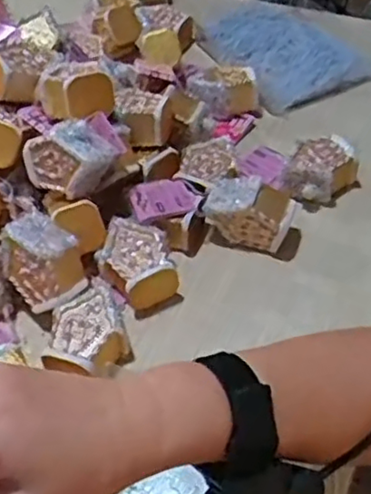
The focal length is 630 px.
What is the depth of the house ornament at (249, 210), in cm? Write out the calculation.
Opposite edges: (208, 190), (287, 234)
Real size ≈ 9.1 cm
Size in the image = √((287 − 208)² + (234 − 190)²) = 90 px
Depth = focal length × real size / size in the image = 630 × 9.1 / 90 = 63.7 cm
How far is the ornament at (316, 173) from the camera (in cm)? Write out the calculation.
Opposite edges: (284, 171), (358, 171)
Real size ≈ 8.1 cm
Size in the image = 358 − 284 = 74 px
Depth = focal length × real size / size in the image = 630 × 8.1 / 74 = 69.0 cm
